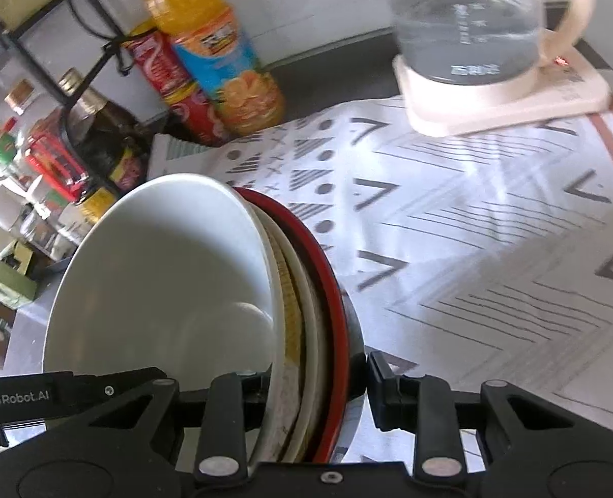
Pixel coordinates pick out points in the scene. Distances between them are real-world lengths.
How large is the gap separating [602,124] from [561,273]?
18.9 cm

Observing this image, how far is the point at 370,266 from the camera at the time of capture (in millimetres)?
312

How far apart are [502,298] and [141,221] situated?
24.2cm

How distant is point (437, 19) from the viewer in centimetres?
26.4

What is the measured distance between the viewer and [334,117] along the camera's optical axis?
0.425 metres

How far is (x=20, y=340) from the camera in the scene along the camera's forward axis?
1.720 feet

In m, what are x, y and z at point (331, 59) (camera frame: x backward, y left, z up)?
(-0.460, -0.031, 0.253)

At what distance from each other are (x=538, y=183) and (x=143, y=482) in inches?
13.40

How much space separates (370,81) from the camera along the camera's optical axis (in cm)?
44.0

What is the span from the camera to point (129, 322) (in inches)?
7.02

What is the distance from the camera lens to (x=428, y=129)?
34.9cm

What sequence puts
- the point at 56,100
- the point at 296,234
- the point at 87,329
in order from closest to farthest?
the point at 296,234
the point at 87,329
the point at 56,100

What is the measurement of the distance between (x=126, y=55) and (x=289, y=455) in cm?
49.8

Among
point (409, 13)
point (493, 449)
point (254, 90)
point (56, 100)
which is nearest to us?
point (493, 449)

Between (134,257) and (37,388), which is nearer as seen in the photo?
(37,388)

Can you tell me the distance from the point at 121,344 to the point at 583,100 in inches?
17.13

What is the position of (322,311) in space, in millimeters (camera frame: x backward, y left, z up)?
(-109, -5, -18)

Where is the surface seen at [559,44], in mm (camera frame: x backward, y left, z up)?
(-287, -259, 220)

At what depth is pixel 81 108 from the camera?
40.7cm

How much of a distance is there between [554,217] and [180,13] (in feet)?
1.365

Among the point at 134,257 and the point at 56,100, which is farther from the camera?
the point at 56,100

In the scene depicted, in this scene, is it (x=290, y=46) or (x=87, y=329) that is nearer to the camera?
(x=87, y=329)

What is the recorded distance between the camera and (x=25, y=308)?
558 millimetres
